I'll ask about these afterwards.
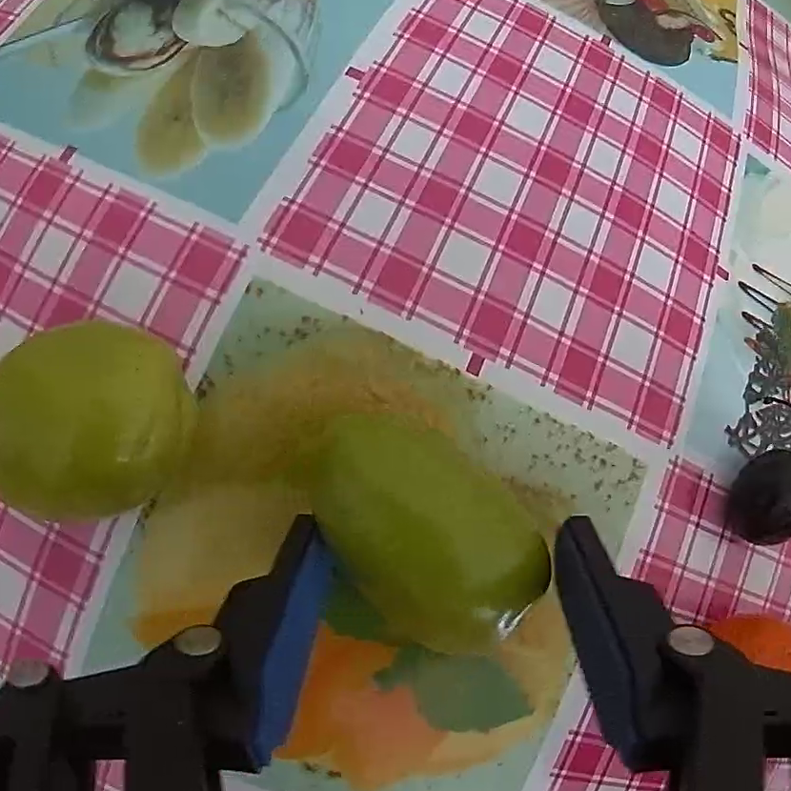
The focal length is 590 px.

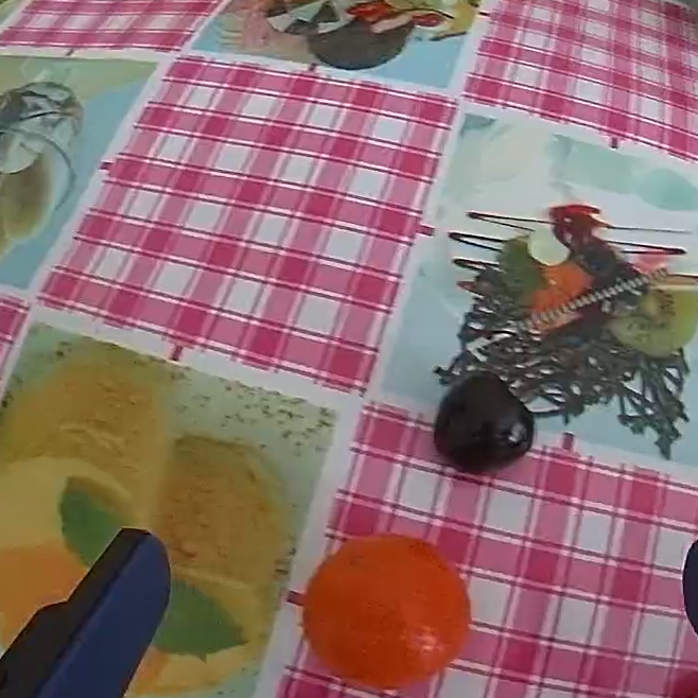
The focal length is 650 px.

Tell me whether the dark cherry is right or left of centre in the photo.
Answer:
right
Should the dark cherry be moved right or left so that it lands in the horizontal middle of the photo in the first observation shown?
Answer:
left
